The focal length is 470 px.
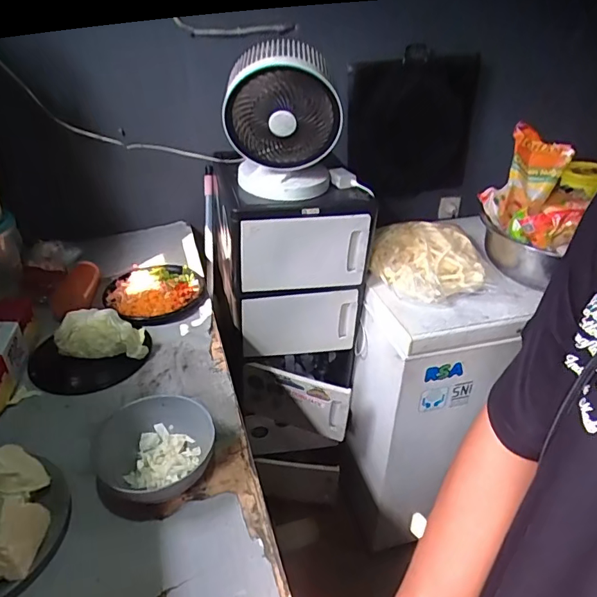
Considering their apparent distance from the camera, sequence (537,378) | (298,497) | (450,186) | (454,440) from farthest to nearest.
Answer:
(450,186)
(298,497)
(454,440)
(537,378)

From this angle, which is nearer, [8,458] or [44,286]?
[8,458]

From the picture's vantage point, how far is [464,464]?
0.452m

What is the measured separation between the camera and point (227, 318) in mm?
1516

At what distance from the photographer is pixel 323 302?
3.850 feet

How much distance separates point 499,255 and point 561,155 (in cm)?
29.3

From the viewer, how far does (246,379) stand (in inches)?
50.28

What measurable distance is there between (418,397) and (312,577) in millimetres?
772

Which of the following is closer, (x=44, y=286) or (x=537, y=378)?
(x=537, y=378)

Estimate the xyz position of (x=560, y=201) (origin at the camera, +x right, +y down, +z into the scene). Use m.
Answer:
(0.736, -0.274, 1.319)

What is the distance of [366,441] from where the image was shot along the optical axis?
1.371 metres

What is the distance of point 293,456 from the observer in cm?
150.0

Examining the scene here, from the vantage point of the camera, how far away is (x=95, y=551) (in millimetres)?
602

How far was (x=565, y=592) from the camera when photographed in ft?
0.844

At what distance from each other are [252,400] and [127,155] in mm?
760

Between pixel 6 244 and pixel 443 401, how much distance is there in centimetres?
109.3

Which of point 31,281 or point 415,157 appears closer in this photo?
point 31,281

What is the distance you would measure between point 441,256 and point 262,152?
0.529 metres

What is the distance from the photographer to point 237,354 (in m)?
1.241

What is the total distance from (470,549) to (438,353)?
68.2 centimetres

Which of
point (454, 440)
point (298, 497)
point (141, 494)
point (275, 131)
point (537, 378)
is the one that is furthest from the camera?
point (298, 497)

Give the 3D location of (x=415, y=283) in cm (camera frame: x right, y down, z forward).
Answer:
(29.5, -3.8, 118.6)

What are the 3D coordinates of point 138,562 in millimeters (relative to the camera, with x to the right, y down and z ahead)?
(-201, 331, 590)
